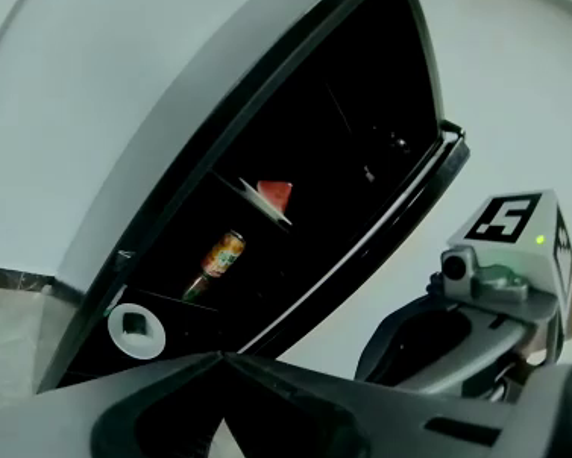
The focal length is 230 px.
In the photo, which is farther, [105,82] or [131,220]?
[105,82]

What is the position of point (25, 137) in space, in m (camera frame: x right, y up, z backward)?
(-0.488, 0.203, -0.249)

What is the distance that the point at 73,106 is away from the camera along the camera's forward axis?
296 mm

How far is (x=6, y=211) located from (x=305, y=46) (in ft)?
2.15

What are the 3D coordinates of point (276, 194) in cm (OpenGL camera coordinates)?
(-1.7, 7.0, -47.1)

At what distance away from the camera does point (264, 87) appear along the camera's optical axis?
0.660ft

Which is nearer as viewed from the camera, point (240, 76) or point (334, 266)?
point (240, 76)

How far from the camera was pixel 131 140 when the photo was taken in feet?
1.31

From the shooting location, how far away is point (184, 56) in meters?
0.39

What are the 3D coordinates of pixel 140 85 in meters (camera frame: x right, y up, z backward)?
(-0.276, 0.307, -0.367)

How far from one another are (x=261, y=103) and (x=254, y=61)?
40 millimetres

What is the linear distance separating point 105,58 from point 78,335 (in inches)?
19.66

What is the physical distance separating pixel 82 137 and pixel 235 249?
0.42 metres

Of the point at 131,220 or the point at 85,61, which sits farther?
the point at 85,61

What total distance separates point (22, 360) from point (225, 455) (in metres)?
0.75

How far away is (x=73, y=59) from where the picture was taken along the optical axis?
0.25m

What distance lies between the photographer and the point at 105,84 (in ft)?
1.04

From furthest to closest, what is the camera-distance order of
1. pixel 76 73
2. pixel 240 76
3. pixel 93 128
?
1. pixel 93 128
2. pixel 76 73
3. pixel 240 76

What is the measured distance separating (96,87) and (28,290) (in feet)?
2.08

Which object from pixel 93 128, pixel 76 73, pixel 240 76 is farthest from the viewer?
pixel 93 128

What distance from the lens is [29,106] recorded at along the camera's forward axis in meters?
0.23

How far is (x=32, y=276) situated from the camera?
38.7 cm

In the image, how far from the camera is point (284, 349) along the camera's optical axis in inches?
17.47
